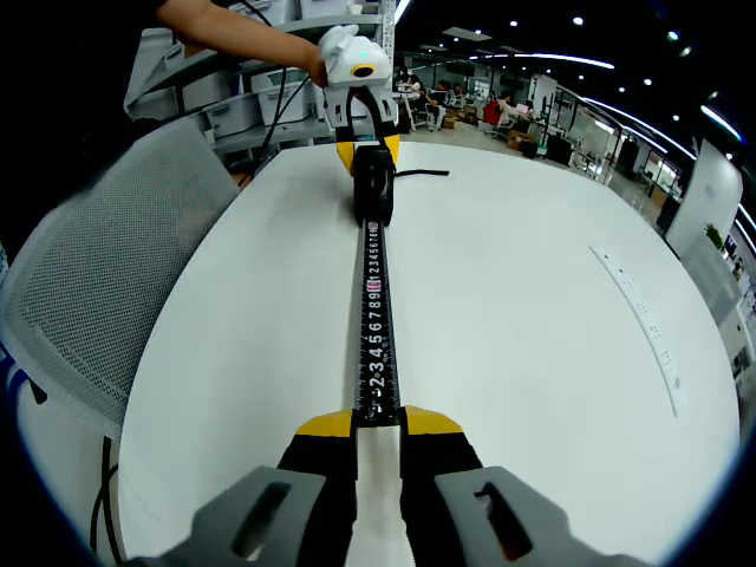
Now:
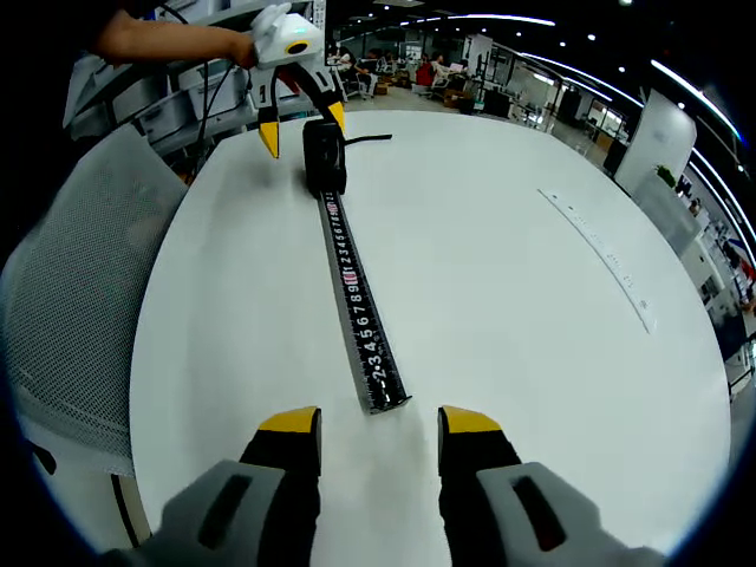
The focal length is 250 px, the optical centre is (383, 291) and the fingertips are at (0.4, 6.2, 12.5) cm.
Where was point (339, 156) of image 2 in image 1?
[387, 185]
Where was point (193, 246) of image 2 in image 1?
[233, 247]
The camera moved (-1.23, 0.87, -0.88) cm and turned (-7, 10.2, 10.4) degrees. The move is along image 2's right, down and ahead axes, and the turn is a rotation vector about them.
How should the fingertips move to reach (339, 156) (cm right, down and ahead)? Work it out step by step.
In image 1: (387, 185)
Lens distortion: too large to triangulate
Depth by eye ≈ 24.3 cm
Right of the camera ≈ -4.8 cm
Down from the camera ≈ -14.9 cm
From the fingertips = (right, down, depth) - fingertips = (-4.8, -14.9, 24.3) - (0.4, 6.2, 12.5) = (-5.2, -21.1, 11.8) cm
Between the fingers? no
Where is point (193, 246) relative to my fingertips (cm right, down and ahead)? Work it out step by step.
In image 1: (233, 247)
Lens distortion: too large to triangulate
Depth by eye ≈ 22.2 cm
Right of the camera ≈ -21.7 cm
Down from the camera ≈ -5.2 cm
From the fingertips = (right, down, depth) - fingertips = (-21.7, -5.2, 22.2) - (0.4, 6.2, 12.5) = (-22.1, -11.4, 9.7) cm
Between the fingers? no
